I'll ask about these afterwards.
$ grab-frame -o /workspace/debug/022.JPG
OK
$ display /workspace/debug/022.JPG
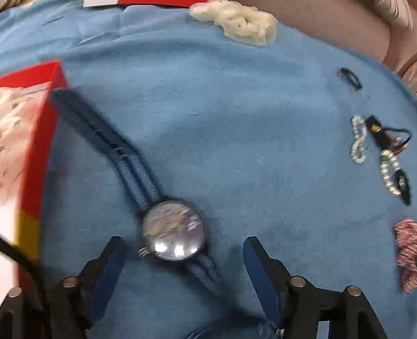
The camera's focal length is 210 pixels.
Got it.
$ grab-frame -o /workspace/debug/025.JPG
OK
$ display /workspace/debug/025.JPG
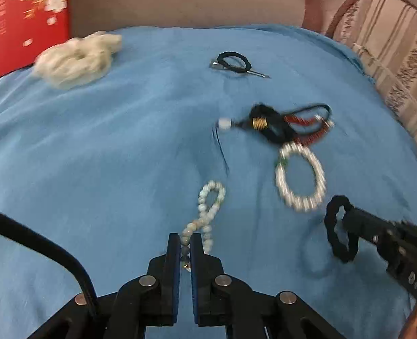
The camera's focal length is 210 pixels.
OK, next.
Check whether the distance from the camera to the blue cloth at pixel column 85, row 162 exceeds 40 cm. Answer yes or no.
No
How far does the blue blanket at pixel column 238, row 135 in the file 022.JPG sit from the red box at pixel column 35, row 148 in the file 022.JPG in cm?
14.2
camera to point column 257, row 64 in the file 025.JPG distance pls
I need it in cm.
28.3
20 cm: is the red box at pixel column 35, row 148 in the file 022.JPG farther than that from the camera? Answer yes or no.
No
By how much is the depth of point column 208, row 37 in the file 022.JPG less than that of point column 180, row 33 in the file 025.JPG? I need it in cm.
9.7
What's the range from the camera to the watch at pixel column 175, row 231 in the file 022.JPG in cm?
10.6
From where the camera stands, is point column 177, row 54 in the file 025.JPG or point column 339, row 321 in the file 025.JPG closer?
point column 339, row 321 in the file 025.JPG
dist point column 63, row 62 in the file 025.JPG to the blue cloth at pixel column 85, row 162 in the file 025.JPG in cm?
14.7
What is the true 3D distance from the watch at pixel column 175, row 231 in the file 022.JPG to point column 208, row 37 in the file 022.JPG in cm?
22.3
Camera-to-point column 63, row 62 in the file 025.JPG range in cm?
18.1
